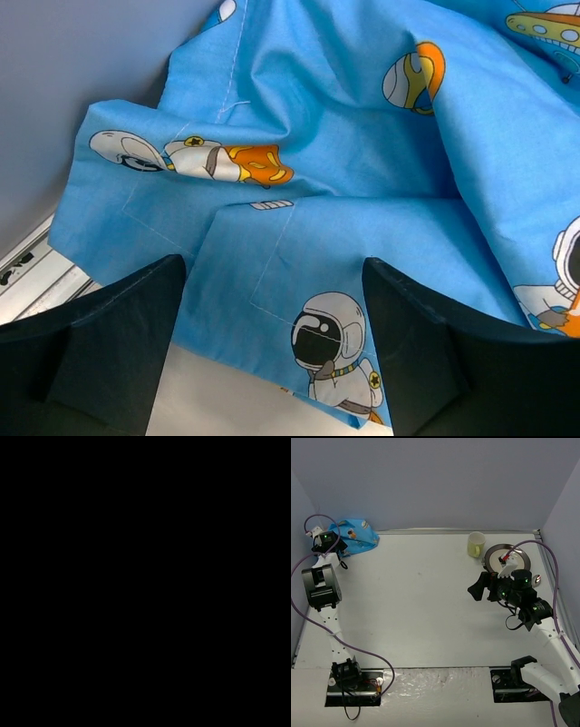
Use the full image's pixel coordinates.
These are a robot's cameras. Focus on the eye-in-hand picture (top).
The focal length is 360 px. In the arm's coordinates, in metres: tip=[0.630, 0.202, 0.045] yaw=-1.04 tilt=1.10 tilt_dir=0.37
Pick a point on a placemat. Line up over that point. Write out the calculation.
Placemat: pixel (362, 182)
Going straight down, the gripper lands at: (271, 264)
Offset right in the image ≈ 0.040 m
Offset up in the image ≈ 0.038 m
Image right, in the arm's axes = (cos(yaw), sin(yaw)) = (cos(-1.04), sin(-1.04)) = (0.506, -0.862)
Image up, in the arm's axes = (-sin(yaw), cos(yaw)) = (0.862, 0.506)
Move = offset right × image right + offset up × image up = 0.040 × (0.506, -0.862) + 0.038 × (0.862, 0.506) = (0.053, -0.015) m
Target = tip + move = (0.630, 0.202) + (0.053, -0.015) = (0.683, 0.187) m
Length of the move = √(0.053² + (-0.015)²) = 0.055 m
Lined up before the move (within 0.02 m)? 0.055 ≥ 0.02, so no
